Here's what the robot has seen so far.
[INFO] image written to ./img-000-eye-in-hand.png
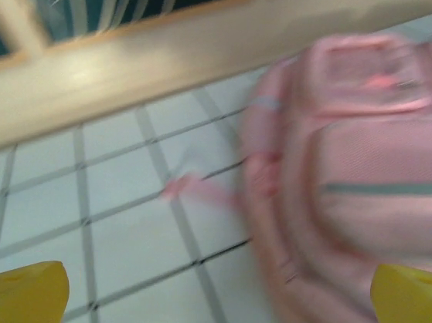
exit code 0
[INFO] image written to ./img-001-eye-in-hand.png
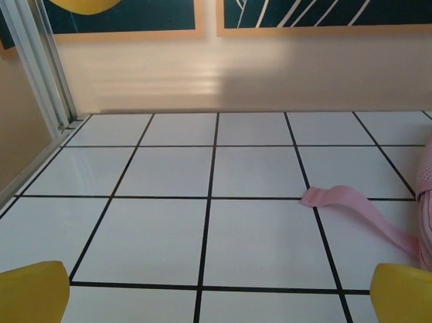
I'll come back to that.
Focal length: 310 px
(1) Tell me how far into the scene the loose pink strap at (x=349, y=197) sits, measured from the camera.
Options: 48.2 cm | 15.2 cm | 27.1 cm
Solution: 27.1 cm
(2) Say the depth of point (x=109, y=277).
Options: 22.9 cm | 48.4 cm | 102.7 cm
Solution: 22.9 cm
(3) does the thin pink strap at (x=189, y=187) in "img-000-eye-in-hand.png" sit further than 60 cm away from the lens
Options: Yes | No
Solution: No
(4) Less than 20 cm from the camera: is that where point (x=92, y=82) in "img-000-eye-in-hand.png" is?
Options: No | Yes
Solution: No
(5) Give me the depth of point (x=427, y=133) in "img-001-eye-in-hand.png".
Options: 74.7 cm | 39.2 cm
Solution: 39.2 cm
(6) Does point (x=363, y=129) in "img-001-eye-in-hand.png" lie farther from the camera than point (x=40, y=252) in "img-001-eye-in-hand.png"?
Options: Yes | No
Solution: Yes
